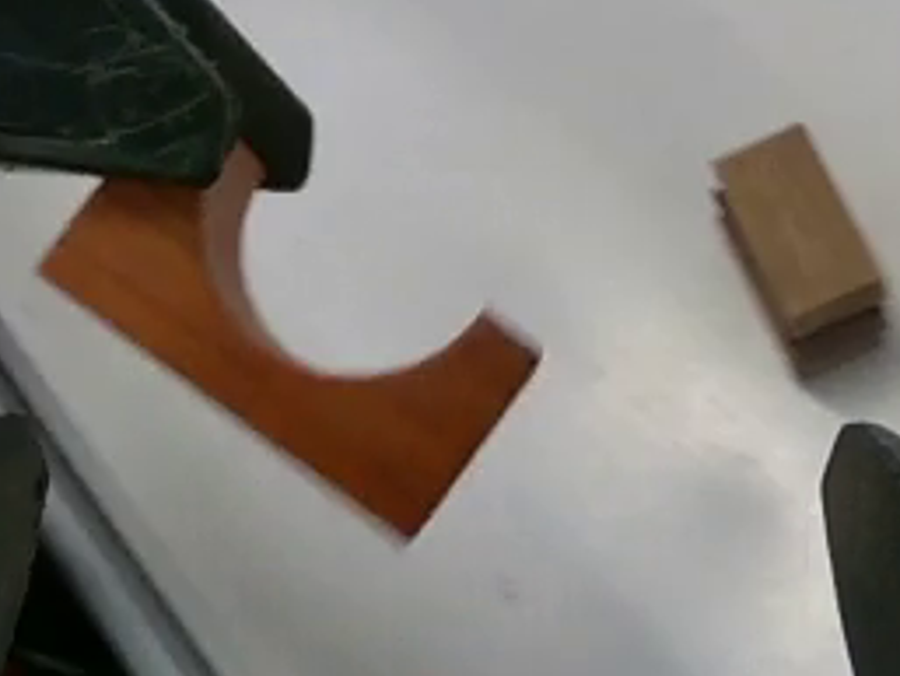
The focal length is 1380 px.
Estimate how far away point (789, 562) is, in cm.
40.4
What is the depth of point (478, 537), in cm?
44.3
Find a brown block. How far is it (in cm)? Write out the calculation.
Location: (803, 246)
Edges: (747, 259), (844, 210)
Size in the image = sqrt((844 - 747)**2 + (259 - 210)**2) = 109 px
Real size ~ 3.1 cm
Distance from the camera = focal length * real size / size in the image = 1380 * 3.1 / 109 = 39.2 cm
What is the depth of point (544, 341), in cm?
46.4
